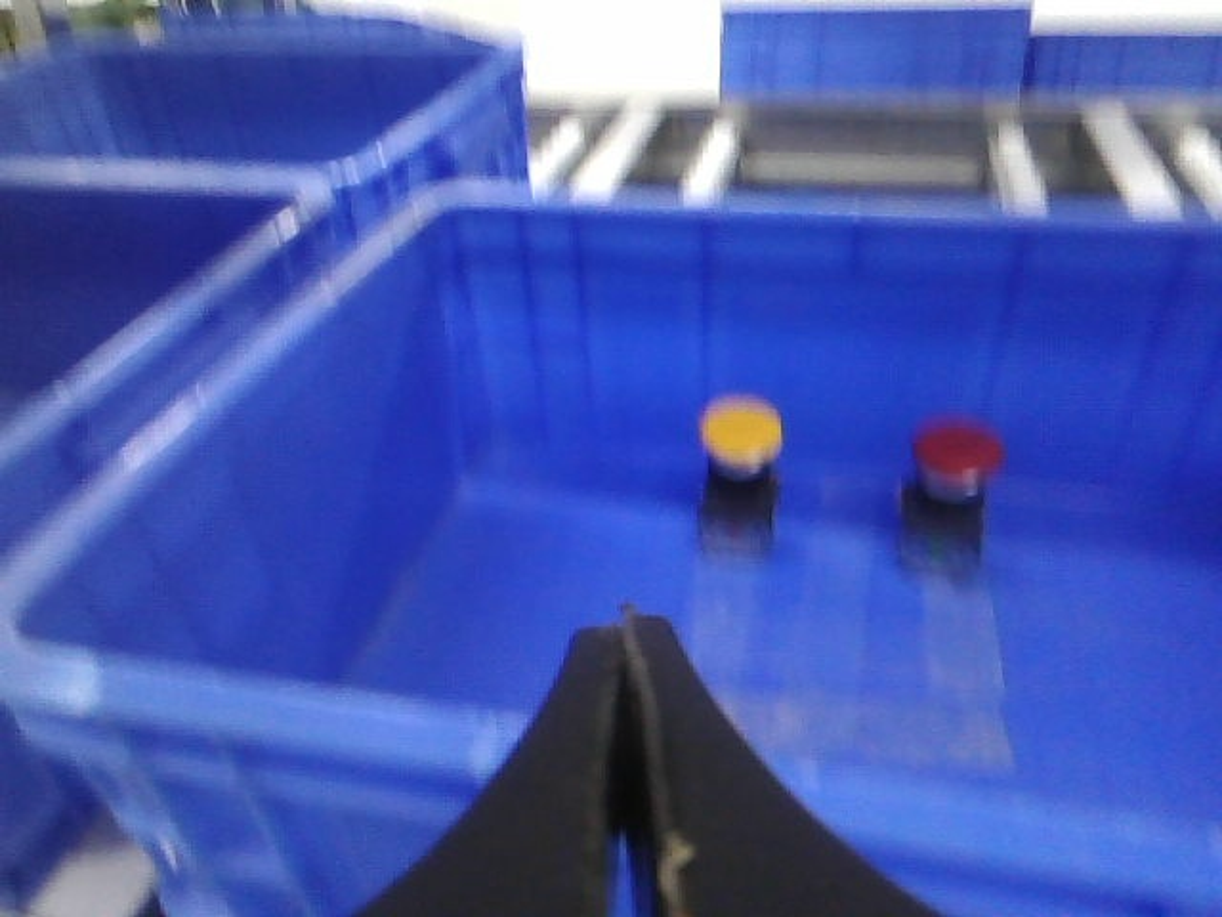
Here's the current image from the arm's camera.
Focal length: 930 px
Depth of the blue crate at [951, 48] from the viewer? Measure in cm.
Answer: 98.0
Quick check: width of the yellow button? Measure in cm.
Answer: 3.4
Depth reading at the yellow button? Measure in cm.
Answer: 40.6
